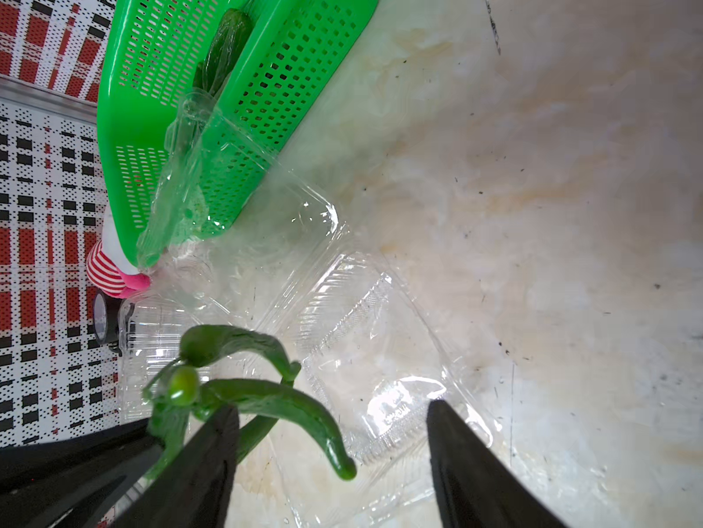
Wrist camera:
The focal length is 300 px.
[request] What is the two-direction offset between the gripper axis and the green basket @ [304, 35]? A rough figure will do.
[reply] 18 mm to the left and 127 mm up.
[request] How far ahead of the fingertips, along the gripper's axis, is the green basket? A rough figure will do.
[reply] 189 mm.
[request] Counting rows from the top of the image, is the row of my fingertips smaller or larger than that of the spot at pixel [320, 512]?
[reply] Smaller.
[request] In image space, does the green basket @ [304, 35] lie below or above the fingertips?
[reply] Above.
